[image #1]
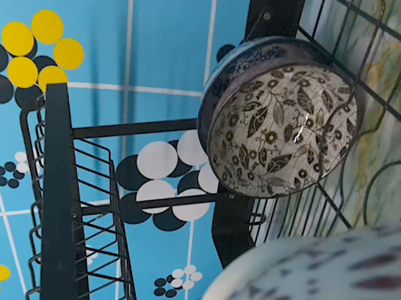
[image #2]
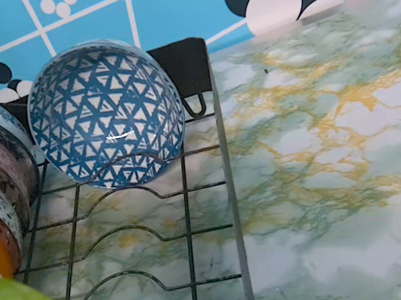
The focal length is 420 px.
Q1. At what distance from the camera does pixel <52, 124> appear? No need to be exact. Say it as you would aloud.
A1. thirty-one centimetres

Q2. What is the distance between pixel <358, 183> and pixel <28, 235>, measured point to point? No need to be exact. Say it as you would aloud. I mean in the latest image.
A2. twenty-six centimetres

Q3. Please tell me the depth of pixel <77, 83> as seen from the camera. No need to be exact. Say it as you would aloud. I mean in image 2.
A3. thirty centimetres

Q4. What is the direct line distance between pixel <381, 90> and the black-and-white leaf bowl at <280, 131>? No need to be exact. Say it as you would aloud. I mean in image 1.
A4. eight centimetres

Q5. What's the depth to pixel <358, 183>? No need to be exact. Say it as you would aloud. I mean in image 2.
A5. thirty-one centimetres

